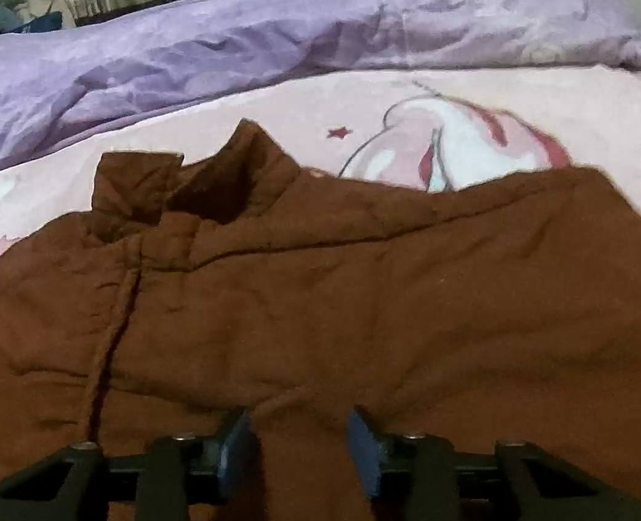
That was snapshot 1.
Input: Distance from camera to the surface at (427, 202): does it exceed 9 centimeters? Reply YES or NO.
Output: YES
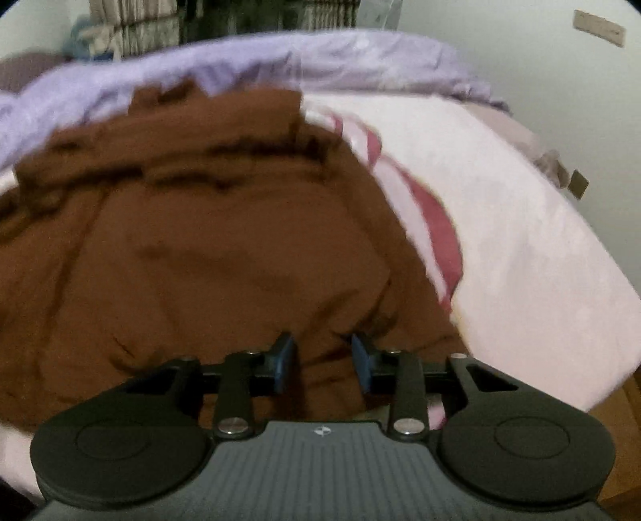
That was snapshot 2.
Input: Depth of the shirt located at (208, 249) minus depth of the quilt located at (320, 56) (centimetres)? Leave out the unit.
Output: -37.5
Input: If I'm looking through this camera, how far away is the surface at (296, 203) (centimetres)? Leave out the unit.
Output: 24.5
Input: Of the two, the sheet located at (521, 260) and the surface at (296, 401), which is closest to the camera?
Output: surface at (296, 401)
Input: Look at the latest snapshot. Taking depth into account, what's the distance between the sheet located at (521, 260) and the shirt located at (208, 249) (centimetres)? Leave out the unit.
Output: 26.4
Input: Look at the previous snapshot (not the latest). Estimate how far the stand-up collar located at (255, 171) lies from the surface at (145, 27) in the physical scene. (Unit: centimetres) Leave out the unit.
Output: 66.7
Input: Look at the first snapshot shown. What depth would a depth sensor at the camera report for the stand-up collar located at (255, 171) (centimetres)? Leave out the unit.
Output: 30.9
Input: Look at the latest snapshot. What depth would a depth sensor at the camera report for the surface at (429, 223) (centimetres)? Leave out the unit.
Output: 25.7
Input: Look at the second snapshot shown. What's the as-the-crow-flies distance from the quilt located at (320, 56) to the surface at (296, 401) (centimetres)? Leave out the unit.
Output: 72.7
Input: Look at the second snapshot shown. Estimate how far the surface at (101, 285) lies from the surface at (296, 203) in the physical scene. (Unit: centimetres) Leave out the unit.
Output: 17.0
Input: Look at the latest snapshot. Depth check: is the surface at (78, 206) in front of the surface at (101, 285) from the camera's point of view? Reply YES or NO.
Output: NO
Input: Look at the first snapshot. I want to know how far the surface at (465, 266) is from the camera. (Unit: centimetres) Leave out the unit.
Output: 17.2
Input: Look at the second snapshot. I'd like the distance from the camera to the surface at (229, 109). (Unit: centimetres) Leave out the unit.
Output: 32.0
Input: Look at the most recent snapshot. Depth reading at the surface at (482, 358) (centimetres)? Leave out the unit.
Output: 16.7
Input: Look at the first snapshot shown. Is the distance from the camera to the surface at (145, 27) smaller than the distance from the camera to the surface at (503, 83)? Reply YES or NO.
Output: NO
